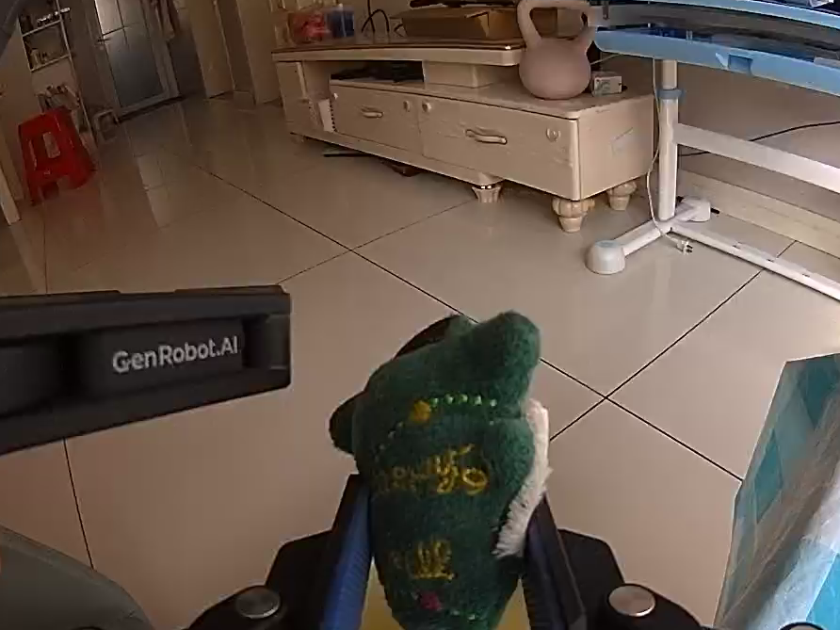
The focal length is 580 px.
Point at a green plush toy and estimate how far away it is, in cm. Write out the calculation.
Location: (446, 436)
Edges: (370, 501), (545, 482)
Apparent size = sqrt((545 - 370)^2 + (501 - 482)^2) = 176 px
True size: about 3.3 cm
Distance from the camera = focal length * true size / apparent size = 580 * 3.3 / 176 = 10.9 cm
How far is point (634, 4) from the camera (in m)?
0.85
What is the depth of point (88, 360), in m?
0.07
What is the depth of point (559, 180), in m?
1.26
